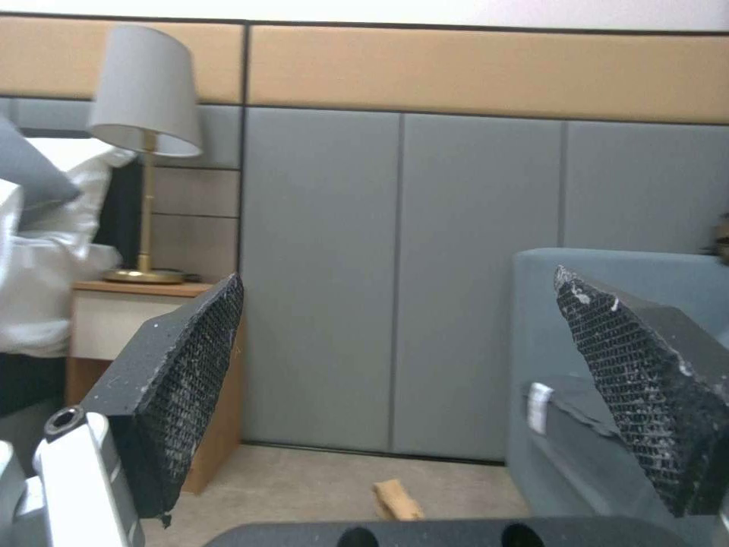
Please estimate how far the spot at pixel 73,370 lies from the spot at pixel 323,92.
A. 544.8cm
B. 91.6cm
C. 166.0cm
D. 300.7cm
B
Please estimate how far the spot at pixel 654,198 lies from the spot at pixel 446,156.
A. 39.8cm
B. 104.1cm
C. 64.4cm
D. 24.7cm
C
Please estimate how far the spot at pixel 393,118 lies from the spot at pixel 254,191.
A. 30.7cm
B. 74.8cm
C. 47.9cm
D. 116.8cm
C
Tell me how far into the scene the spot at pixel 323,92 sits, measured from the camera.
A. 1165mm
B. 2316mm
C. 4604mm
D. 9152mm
A
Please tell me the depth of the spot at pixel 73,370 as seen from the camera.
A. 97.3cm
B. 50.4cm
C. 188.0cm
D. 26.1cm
A
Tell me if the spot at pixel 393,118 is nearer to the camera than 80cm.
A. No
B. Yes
A
